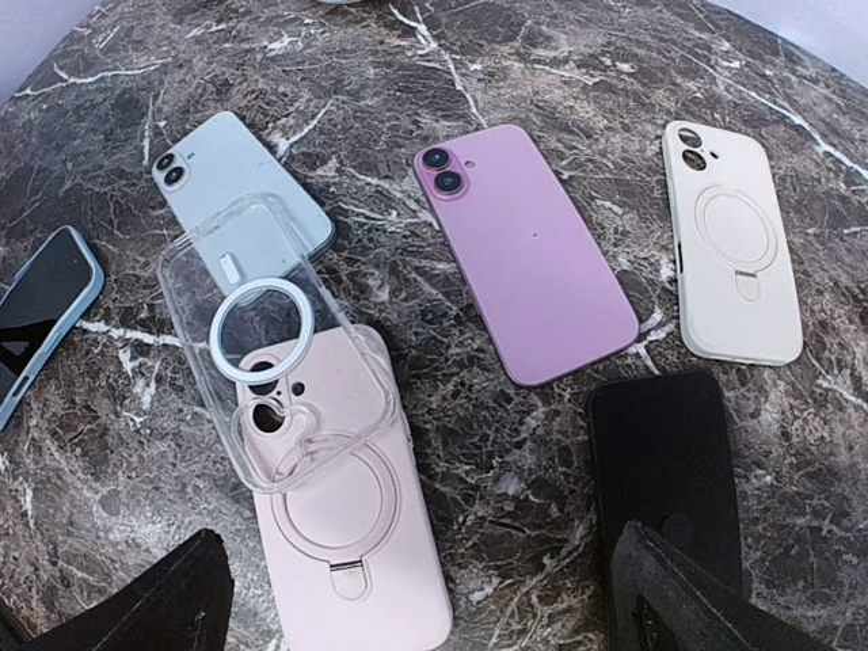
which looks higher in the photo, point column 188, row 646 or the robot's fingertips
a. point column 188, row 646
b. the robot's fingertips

b

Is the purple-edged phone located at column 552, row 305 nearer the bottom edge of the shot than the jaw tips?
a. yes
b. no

b

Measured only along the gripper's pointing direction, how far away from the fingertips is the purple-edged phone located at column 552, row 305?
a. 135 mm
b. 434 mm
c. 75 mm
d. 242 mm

a

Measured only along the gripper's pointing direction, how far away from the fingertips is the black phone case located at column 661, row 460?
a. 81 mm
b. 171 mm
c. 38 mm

a

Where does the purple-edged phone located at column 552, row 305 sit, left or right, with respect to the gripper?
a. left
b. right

b

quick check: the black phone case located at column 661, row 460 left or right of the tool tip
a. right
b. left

a

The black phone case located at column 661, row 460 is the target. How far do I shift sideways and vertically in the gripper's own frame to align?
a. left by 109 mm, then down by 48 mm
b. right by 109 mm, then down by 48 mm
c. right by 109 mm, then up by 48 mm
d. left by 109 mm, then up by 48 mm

b

